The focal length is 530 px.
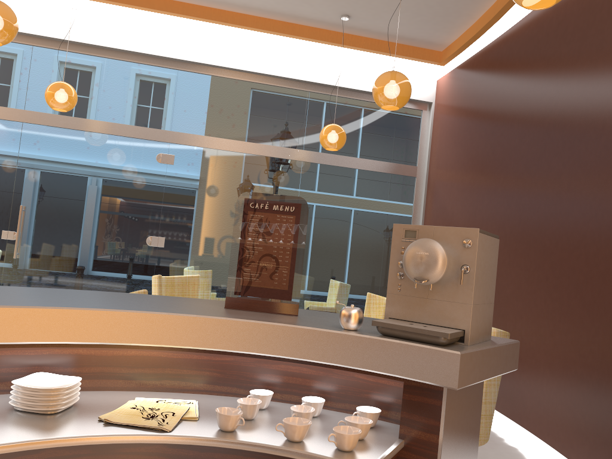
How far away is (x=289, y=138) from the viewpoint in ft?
21.9

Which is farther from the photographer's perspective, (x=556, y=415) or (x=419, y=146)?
(x=419, y=146)

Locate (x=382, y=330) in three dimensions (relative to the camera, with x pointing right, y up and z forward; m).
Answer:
(0.22, -0.29, 1.54)

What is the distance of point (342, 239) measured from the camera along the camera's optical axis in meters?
6.78

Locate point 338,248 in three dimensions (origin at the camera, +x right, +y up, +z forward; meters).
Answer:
(0.42, -0.24, 6.77)

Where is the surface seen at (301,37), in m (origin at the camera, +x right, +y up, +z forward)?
(-0.05, 2.25, 6.23)

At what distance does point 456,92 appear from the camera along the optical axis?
641 cm

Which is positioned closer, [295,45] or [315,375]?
[315,375]

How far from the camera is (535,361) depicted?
4.25m

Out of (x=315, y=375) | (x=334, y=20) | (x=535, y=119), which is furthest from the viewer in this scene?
(x=334, y=20)

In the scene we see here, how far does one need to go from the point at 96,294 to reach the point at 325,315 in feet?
2.66

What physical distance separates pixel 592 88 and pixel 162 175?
456 centimetres

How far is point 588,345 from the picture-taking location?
356 centimetres

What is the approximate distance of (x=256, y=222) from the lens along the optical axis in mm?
1866

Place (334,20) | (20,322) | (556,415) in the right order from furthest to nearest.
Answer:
(334,20) > (556,415) > (20,322)

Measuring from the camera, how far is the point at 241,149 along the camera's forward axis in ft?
21.5

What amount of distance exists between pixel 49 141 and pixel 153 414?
18.1ft

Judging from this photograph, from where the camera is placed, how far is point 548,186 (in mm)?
4335

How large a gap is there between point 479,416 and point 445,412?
37 cm

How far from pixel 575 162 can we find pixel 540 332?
4.45ft

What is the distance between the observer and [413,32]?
6.11 meters

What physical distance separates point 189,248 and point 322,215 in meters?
1.71

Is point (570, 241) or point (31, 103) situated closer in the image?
point (570, 241)
